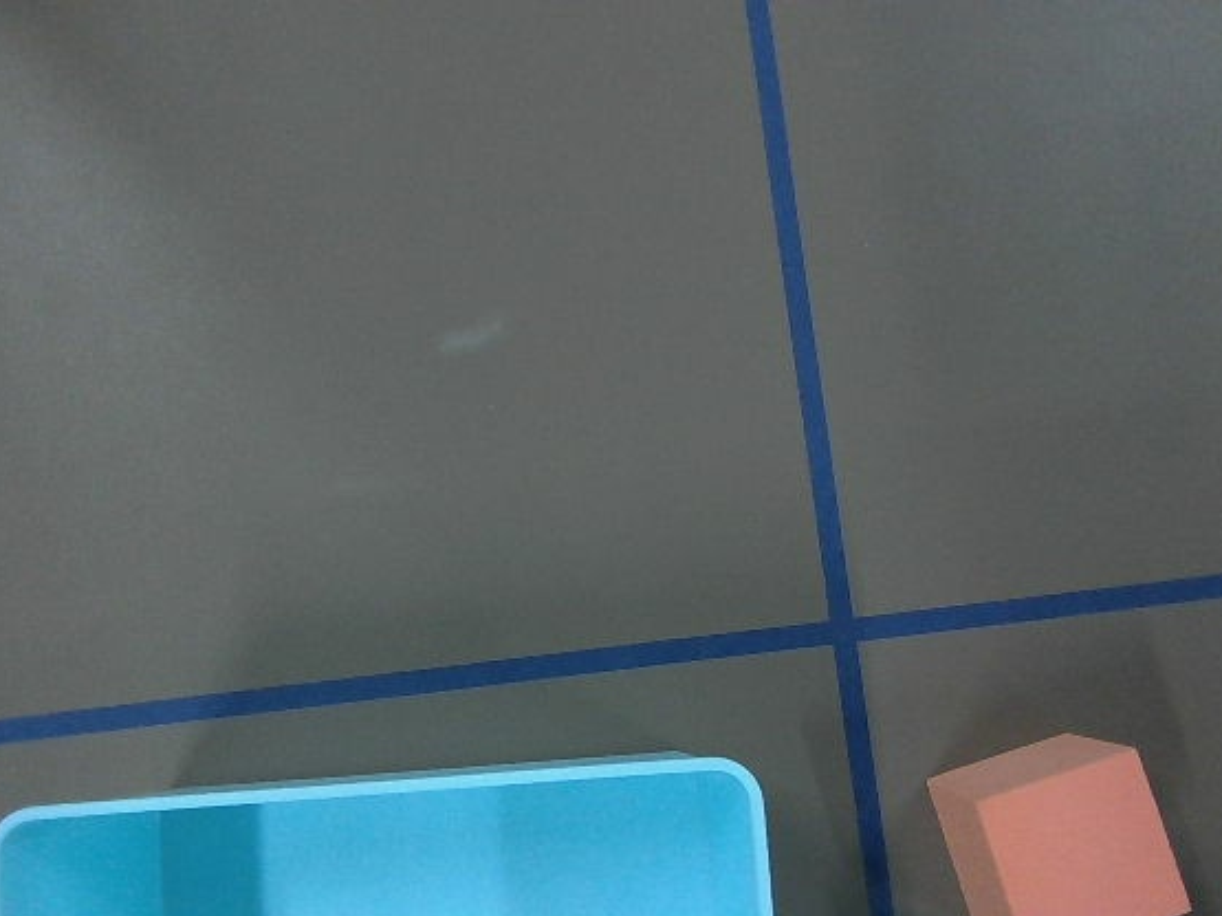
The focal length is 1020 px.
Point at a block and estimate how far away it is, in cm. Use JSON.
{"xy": [1053, 826], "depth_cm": 36.4}
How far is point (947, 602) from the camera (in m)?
0.428
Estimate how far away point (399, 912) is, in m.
0.410
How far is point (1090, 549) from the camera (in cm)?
43.2
